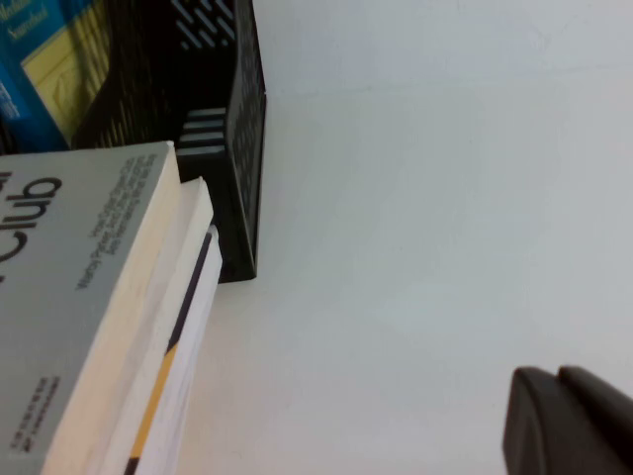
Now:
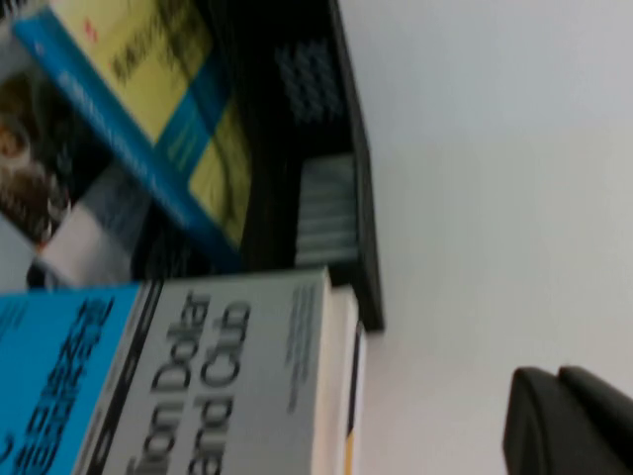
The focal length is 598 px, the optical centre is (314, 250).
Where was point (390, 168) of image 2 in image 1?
[290, 117]
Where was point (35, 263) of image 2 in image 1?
out of view
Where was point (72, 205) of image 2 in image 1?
out of view
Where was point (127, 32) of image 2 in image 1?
out of view
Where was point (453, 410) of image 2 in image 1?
[329, 352]
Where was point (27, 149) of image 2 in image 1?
out of view
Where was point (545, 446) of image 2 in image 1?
on the gripper
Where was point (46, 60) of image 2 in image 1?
out of view
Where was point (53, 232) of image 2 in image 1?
out of view
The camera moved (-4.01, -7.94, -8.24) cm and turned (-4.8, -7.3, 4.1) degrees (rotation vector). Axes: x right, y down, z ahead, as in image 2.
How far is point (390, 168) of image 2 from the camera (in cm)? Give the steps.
Match in image 1: (290, 117)
Lens distortion: small
With the camera's turn undone = (290, 117) rotated by (4.8, 7.3, -4.1) degrees = (355, 62)
Parallax in y = 62 - 168 = -106 px
Pixels from centre = 62 - 250 = -188 px
Depth = (focal length * move down - pixels from centre * move ahead) / parallax = (598 * (-7.94) - (-188) * (-8.24)) / (-106) = (-4748.12 - 1549.12) / (-106) = -6297.24 / (-106) = 59.4 cm
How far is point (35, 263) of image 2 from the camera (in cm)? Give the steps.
Match in image 1: out of view, so can't triangulate
Depth by eye ~ 44.3 cm
